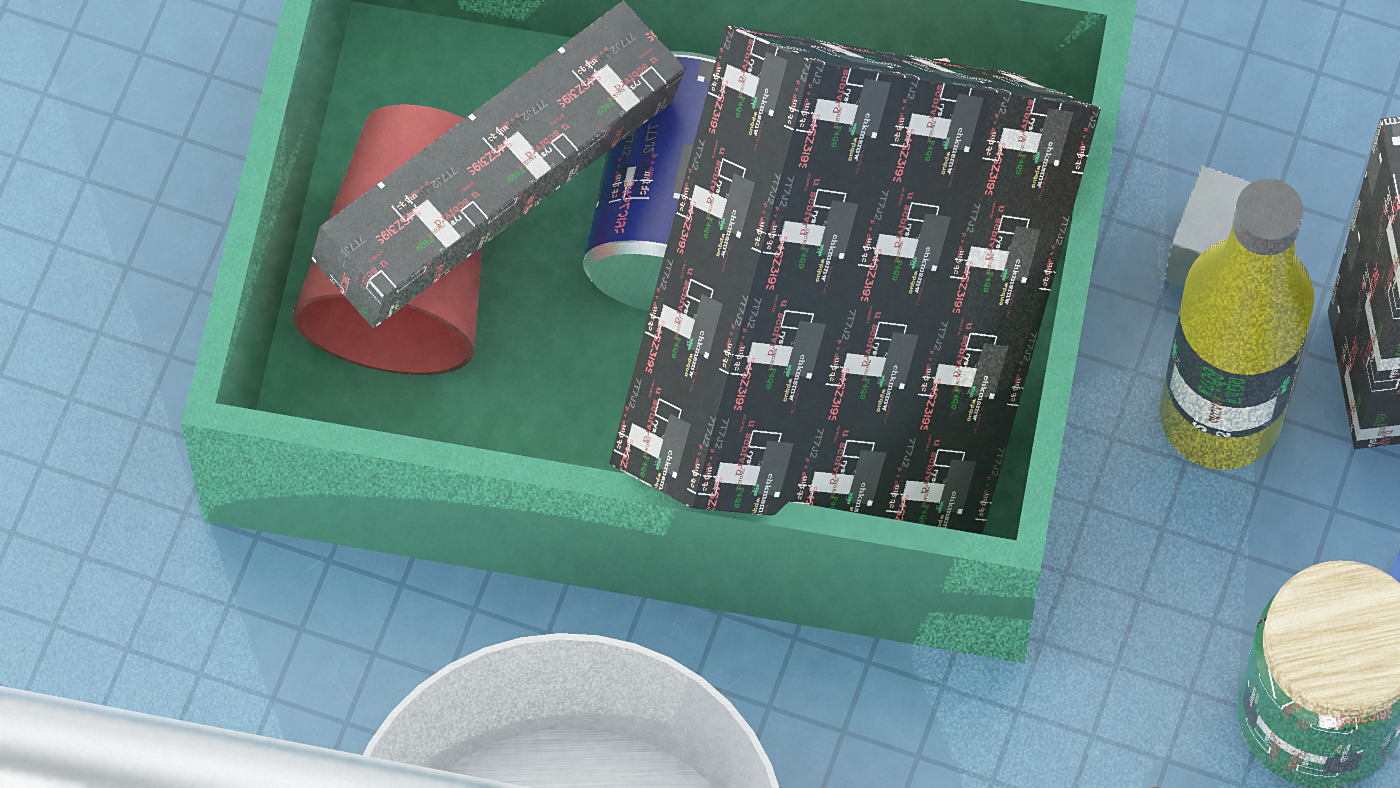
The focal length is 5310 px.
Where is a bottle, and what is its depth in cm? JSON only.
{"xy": [1240, 334], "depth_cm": 242.9}
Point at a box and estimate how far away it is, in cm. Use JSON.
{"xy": [852, 282], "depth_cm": 241.1}
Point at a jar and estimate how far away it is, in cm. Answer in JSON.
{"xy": [1325, 676], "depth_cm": 240.8}
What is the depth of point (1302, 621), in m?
2.418
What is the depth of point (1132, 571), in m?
2.544
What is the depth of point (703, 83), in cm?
256.1
